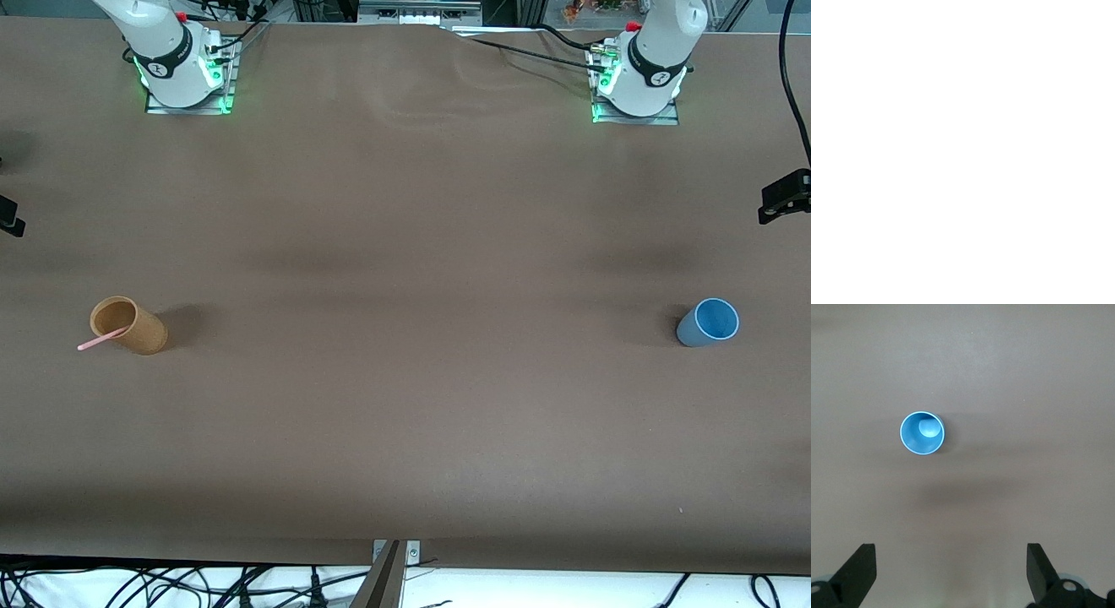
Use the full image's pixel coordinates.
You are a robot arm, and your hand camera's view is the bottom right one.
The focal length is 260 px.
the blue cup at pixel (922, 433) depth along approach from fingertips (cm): 40
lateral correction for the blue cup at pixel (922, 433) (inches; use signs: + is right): -3
